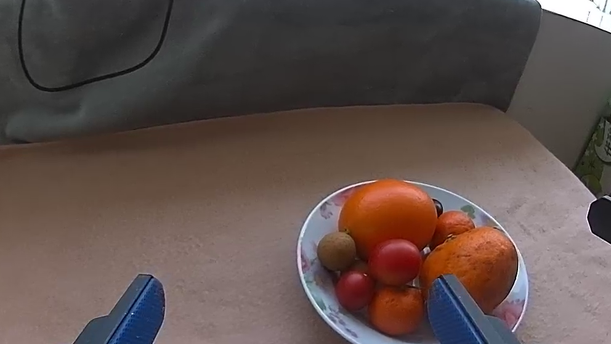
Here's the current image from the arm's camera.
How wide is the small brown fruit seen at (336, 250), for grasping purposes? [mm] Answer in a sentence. A grasp on the small brown fruit seen at (336, 250) requires a jaw opening of about 26 millimeters.
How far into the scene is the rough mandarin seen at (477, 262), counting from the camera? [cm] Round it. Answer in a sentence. The depth of the rough mandarin seen at (477, 262) is 21 centimeters.
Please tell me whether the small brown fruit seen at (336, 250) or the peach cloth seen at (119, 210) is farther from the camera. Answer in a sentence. Of the pair the small brown fruit seen at (336, 250) and the peach cloth seen at (119, 210), the one farther out is the peach cloth.
